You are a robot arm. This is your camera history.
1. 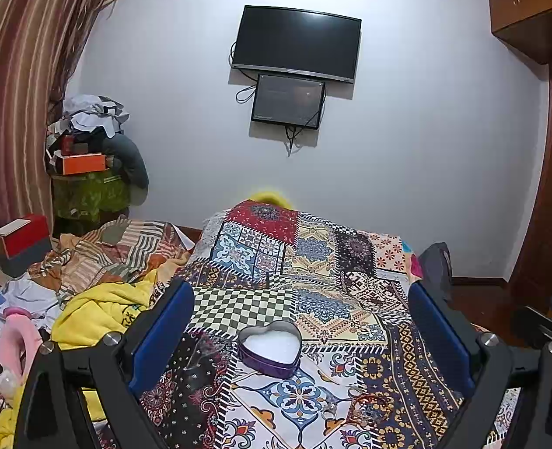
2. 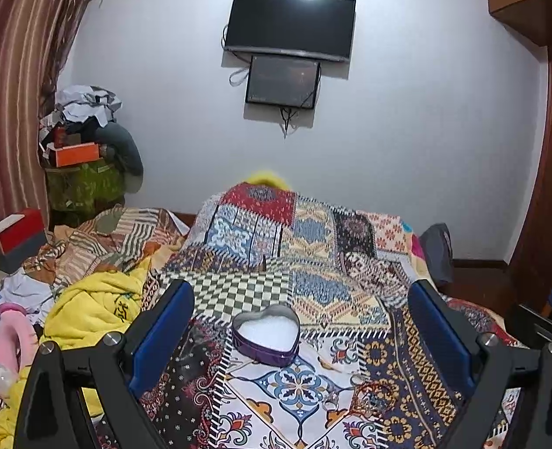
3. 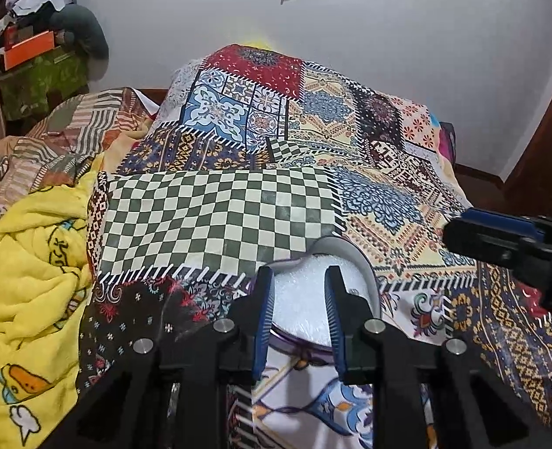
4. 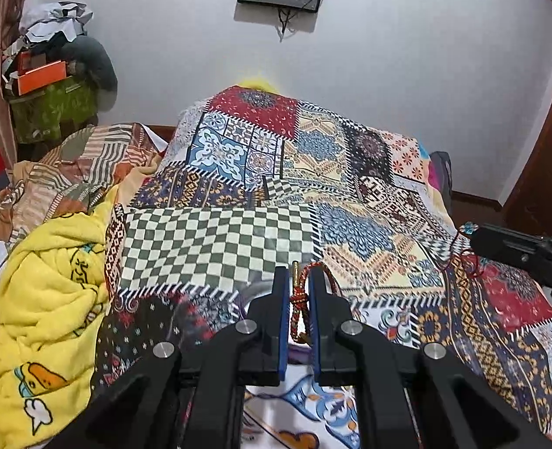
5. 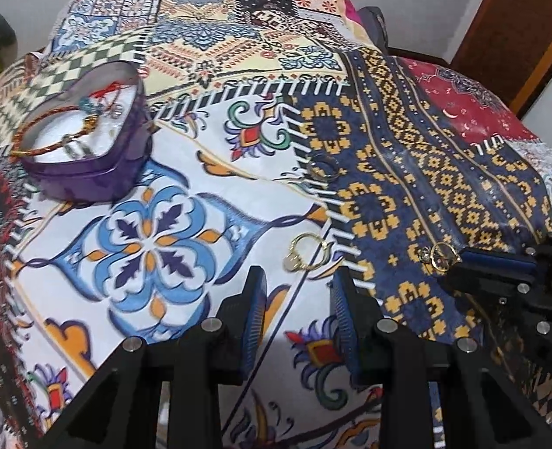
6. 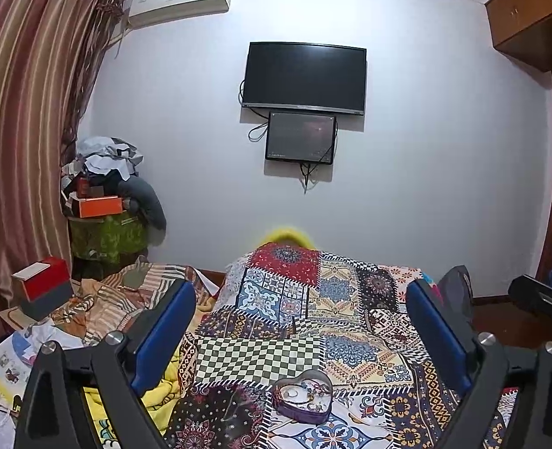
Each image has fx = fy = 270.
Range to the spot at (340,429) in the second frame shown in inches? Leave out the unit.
9.6

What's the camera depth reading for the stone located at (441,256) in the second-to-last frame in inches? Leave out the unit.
5.9

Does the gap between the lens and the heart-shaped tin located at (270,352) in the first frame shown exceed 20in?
nope

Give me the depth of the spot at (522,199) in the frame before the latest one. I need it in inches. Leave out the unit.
5.2

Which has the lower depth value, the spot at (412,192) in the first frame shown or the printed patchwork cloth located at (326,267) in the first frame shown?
printed patchwork cloth located at (326,267) in the first frame shown

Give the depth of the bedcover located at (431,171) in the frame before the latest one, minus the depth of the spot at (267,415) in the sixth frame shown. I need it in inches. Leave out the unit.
-6.9

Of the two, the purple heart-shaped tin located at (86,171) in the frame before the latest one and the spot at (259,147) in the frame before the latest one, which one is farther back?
spot at (259,147) in the frame before the latest one

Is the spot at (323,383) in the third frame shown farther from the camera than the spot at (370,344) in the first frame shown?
nope

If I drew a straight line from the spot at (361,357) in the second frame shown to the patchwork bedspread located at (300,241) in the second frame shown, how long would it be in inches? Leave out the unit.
19.0

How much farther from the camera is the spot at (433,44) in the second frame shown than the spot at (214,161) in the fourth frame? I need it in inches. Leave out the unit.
27.4

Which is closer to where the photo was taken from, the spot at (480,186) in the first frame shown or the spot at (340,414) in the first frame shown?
spot at (340,414) in the first frame shown

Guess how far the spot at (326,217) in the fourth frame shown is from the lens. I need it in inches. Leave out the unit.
14.2

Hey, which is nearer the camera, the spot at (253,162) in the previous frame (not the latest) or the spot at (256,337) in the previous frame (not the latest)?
spot at (256,337) in the previous frame (not the latest)

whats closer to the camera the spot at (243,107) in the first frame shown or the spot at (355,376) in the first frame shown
spot at (355,376) in the first frame shown

